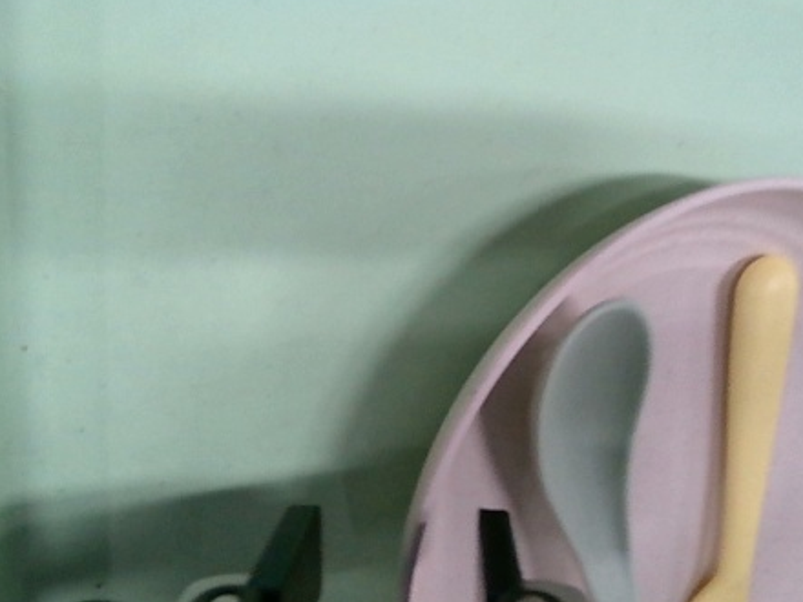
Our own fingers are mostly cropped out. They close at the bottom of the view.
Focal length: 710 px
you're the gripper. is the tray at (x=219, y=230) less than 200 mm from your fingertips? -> yep
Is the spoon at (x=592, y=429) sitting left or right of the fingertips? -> right
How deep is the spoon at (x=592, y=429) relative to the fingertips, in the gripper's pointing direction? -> approximately 0.018 m
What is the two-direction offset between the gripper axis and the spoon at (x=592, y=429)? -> right 0.048 m; up 0.030 m
